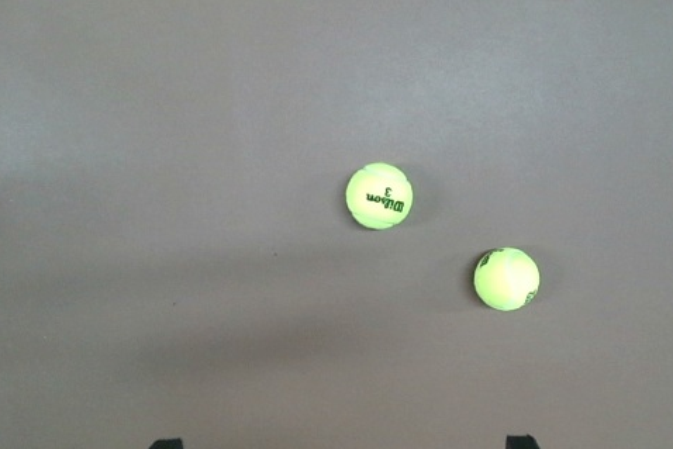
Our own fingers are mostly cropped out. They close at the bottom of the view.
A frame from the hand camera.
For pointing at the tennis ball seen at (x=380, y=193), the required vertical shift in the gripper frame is up.
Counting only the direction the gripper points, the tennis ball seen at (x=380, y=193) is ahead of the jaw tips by 15.4 in.
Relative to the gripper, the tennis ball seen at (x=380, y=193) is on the right.
